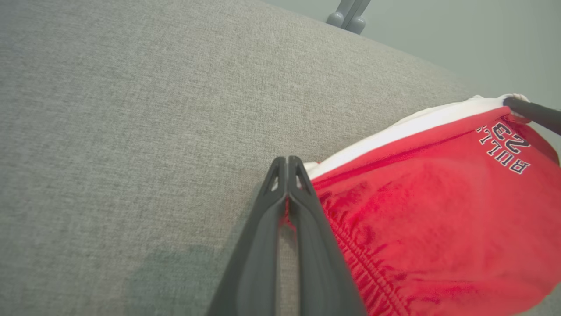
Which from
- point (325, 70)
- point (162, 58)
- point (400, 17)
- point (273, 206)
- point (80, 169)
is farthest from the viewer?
point (400, 17)

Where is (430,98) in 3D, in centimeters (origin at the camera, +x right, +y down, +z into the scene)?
(16.3, -5.6, 23.1)

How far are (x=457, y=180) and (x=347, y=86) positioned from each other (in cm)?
12.0

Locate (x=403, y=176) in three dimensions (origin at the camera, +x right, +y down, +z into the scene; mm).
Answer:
(91, 20, 159)

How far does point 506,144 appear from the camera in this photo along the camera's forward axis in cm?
20.3

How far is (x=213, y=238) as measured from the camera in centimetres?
11.1

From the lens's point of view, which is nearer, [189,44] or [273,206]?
[273,206]

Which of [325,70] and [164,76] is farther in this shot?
[325,70]

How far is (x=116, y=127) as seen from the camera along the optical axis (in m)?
0.121

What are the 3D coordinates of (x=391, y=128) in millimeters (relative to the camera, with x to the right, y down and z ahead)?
(85, -16, 164)

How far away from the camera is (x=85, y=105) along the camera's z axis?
0.396ft

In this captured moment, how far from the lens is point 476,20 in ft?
1.699

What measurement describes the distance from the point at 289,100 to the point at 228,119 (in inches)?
1.97

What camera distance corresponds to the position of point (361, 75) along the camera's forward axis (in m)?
0.211

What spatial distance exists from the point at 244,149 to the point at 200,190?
0.037m

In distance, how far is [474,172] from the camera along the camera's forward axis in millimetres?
179

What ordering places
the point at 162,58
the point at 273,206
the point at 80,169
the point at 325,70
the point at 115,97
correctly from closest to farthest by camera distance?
the point at 273,206
the point at 80,169
the point at 115,97
the point at 162,58
the point at 325,70

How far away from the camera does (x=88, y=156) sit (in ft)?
0.362

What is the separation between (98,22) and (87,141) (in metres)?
0.101

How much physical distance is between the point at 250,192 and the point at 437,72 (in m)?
0.295

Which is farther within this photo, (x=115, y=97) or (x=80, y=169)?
(x=115, y=97)

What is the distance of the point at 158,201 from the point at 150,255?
2.6cm

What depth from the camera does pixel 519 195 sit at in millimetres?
173
